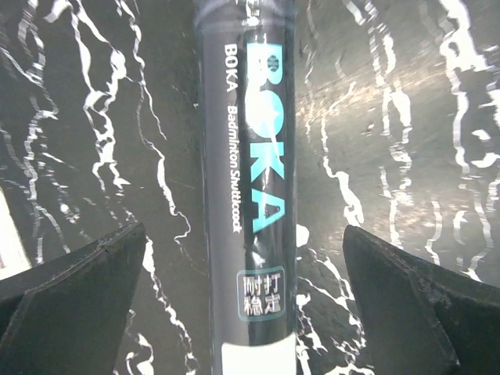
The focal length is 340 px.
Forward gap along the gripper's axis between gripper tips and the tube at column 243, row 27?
12.3 centimetres
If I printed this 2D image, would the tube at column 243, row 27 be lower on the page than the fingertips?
No
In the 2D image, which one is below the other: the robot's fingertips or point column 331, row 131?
The robot's fingertips
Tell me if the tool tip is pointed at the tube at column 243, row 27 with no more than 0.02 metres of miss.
No
